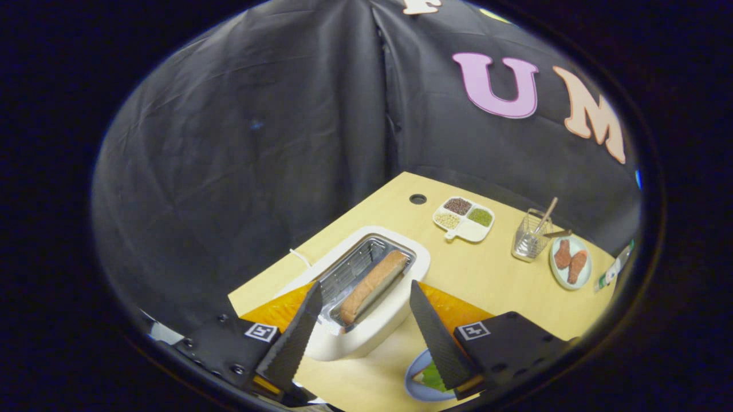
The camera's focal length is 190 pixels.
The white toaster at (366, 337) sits 0.140 meters from the camera.
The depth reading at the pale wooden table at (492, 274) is 0.335 meters.
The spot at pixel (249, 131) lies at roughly 0.440 meters from the camera.
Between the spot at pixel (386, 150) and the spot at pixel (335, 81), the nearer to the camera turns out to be the spot at pixel (335, 81).
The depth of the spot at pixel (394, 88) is 0.673 meters.
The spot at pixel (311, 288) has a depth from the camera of 0.126 meters.
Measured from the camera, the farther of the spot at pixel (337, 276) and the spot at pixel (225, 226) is the spot at pixel (225, 226).
